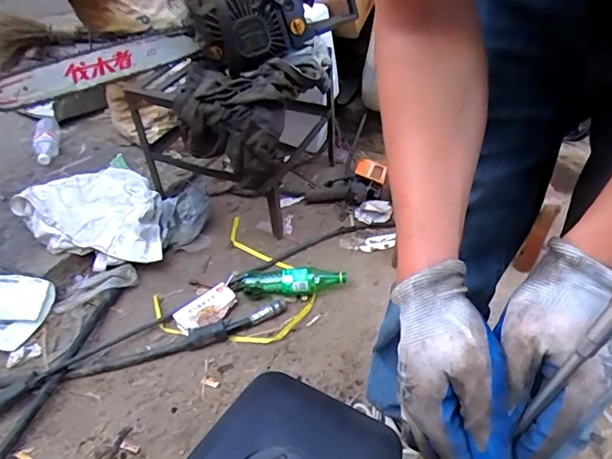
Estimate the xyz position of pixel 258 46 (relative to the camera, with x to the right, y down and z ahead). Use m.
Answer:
(-0.100, -0.399, 1.023)

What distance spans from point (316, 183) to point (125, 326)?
2.040 ft

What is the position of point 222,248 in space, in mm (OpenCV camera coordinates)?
(-208, 48, 1226)

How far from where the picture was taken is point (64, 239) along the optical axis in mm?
1177

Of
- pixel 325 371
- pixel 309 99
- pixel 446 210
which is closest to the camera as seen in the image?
pixel 446 210

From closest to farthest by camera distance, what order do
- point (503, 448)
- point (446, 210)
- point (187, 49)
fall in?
1. point (503, 448)
2. point (446, 210)
3. point (187, 49)

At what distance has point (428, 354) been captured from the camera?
0.960 ft

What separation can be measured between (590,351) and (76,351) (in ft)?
3.270

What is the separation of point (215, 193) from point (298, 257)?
0.335m

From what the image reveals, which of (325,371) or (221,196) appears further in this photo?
(221,196)

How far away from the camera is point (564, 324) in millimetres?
284

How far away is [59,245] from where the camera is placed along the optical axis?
118.6 cm

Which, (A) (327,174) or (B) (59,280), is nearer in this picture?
(B) (59,280)

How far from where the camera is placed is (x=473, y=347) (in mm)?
286

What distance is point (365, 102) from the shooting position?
1399mm

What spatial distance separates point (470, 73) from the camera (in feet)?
1.169

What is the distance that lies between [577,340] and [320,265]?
88.8 centimetres

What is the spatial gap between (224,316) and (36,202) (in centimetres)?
53.0

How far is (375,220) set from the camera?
4.008ft

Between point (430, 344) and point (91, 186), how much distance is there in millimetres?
1101

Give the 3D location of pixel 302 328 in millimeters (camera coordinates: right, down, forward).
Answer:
(-4, 215, 1025)

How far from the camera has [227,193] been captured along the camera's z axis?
4.347 feet

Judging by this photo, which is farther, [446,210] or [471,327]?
[446,210]
